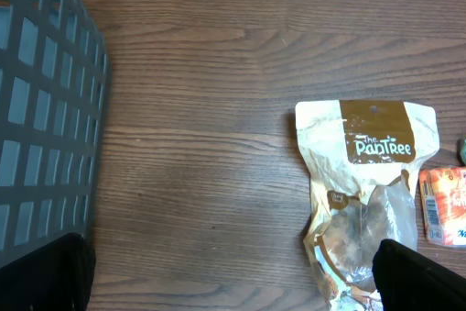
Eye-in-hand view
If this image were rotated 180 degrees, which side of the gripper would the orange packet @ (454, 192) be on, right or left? Left
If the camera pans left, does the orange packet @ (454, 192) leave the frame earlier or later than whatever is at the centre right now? Earlier
